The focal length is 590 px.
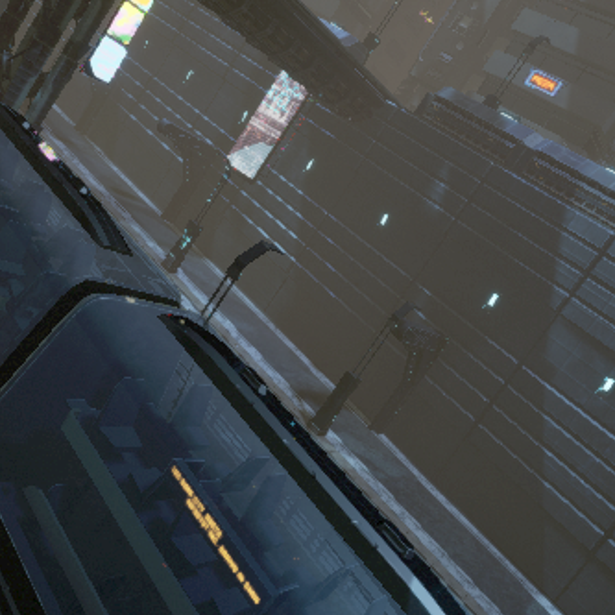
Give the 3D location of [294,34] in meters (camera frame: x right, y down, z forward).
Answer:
(-0.33, -10.72, 23.34)

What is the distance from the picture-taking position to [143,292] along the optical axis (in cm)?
982

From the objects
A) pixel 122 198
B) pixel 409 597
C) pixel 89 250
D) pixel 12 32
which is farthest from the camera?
pixel 122 198

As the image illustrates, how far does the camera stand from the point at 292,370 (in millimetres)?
25362

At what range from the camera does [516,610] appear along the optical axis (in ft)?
58.4

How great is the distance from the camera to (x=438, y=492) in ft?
74.2

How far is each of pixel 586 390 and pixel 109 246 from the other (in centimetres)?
1705

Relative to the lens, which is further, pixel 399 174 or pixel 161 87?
pixel 161 87

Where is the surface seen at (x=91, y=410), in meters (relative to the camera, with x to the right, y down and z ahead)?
(-2.96, 1.46, 9.08)

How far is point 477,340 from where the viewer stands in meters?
22.8

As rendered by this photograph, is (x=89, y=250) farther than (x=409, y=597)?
Yes

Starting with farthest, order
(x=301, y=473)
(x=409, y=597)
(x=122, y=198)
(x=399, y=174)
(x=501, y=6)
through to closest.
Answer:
1. (x=501, y=6)
2. (x=122, y=198)
3. (x=399, y=174)
4. (x=301, y=473)
5. (x=409, y=597)

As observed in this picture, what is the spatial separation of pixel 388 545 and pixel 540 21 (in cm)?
3667

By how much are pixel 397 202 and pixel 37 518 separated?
21068 mm

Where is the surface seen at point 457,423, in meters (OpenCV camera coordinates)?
(6.00, 4.57, 22.70)

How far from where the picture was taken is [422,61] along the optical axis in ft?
133

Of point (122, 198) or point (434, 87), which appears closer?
point (122, 198)

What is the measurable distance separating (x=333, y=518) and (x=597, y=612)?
17.3 metres

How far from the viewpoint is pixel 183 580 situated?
7.13m

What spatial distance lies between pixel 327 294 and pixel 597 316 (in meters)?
12.2

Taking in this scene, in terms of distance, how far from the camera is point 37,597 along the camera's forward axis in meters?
7.45

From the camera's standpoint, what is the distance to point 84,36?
19.5 metres

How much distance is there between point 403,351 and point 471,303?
3.57m
